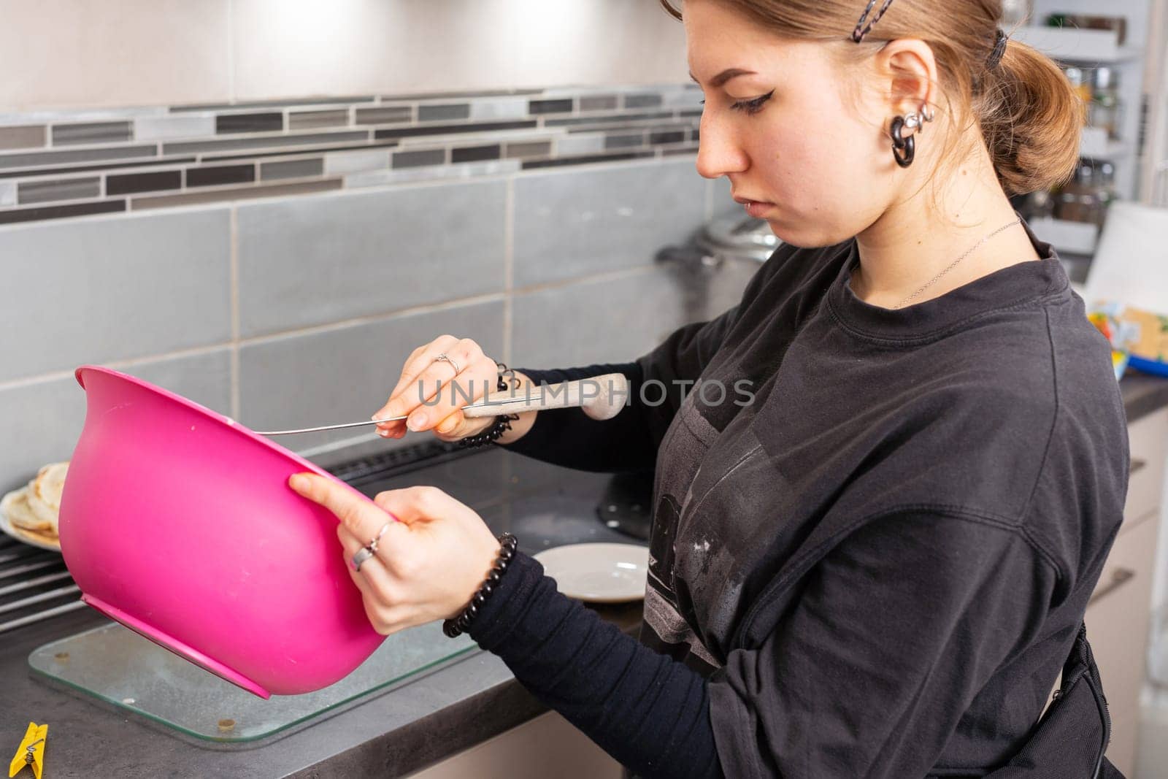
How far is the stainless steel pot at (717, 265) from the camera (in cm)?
189.6
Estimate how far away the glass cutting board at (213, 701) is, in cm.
103.7
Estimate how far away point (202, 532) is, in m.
0.740
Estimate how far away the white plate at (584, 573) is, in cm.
130.8
